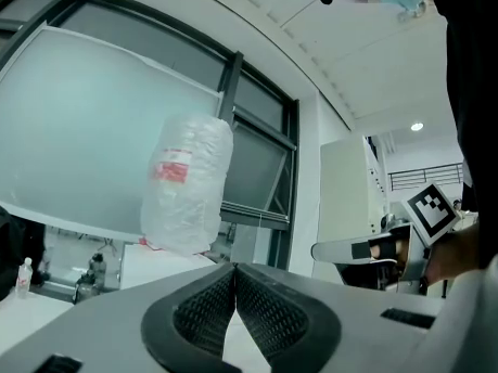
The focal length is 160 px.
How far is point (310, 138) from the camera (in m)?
1.807
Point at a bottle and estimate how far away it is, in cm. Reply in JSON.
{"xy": [187, 185], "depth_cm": 47.2}
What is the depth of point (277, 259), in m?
1.665
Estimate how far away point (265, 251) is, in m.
1.829
